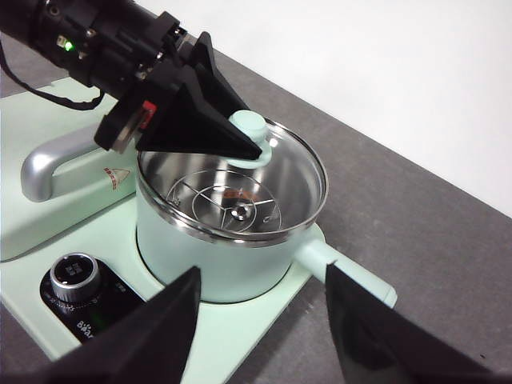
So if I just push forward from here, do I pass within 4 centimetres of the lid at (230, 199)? Nope.
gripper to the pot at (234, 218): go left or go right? Left.
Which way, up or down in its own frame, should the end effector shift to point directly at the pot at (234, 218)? Down.
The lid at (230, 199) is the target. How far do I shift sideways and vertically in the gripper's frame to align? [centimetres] Left 3.2 centimetres, down 6.4 centimetres.
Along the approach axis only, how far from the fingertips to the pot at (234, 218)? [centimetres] 20.5 centimetres.
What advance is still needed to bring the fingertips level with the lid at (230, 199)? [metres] 0.224 metres.
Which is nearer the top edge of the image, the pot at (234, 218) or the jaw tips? The pot at (234, 218).
